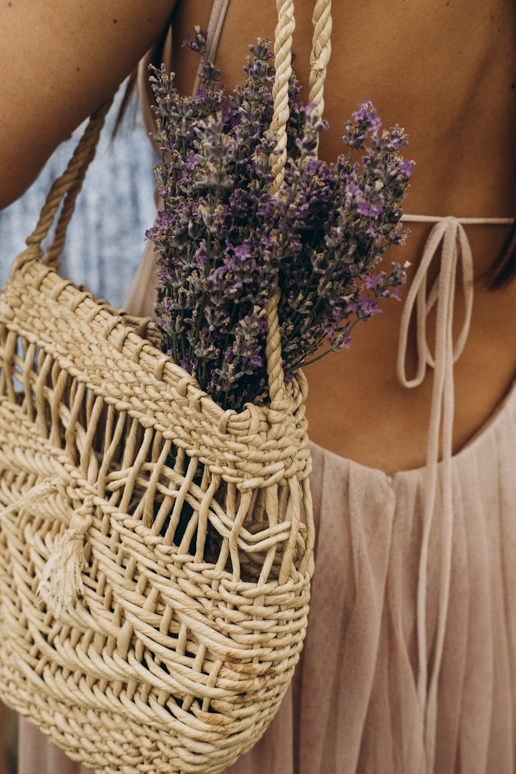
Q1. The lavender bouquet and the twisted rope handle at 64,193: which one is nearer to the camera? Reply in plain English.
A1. The nearer one is the lavender bouquet.

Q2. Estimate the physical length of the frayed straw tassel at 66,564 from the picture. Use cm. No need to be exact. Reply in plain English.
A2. I'd put the frayed straw tassel at 66,564 at 8cm.

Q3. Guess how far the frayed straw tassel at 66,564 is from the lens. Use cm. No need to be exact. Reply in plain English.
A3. Roughly 58cm.

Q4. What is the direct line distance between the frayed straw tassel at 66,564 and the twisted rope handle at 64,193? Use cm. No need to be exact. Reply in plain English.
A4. They're about 29cm apart.

